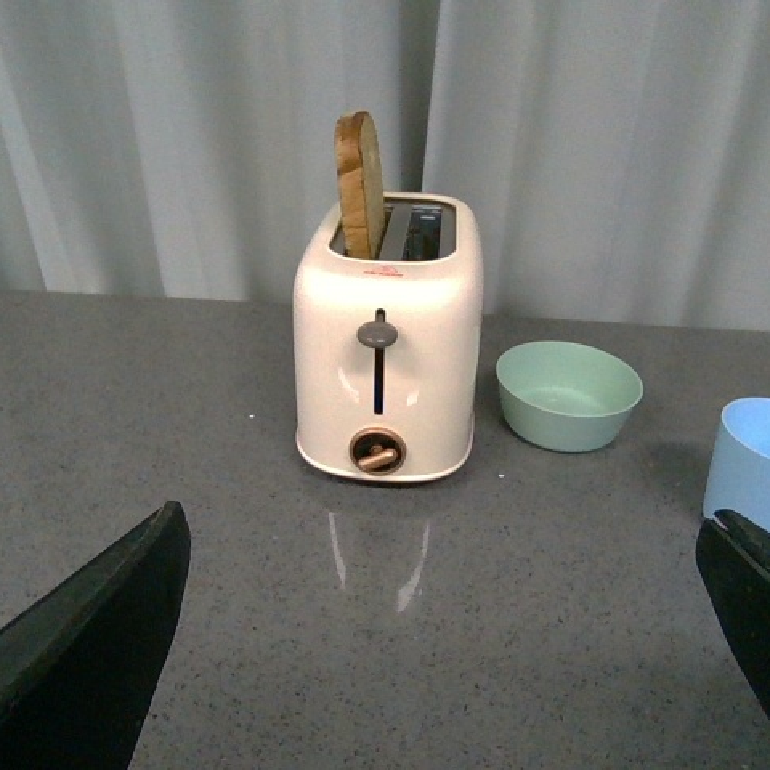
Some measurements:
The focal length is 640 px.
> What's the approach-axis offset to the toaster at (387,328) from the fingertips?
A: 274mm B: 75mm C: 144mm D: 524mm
A
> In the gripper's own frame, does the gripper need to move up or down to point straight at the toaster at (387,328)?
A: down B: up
A
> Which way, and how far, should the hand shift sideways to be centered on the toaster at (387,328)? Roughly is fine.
left by 5mm
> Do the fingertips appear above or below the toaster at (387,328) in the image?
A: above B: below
B
